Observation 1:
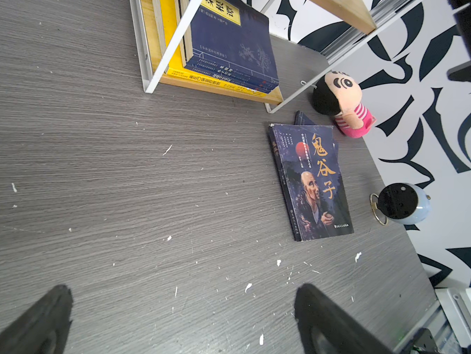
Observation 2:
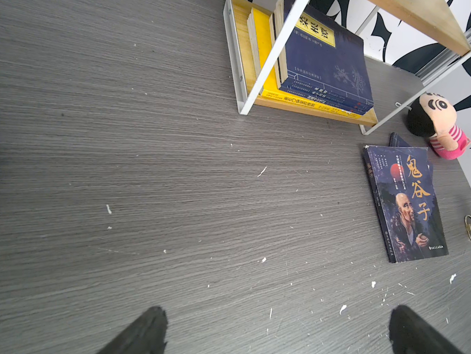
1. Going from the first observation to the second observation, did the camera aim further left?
Yes
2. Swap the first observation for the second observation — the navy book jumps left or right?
Right
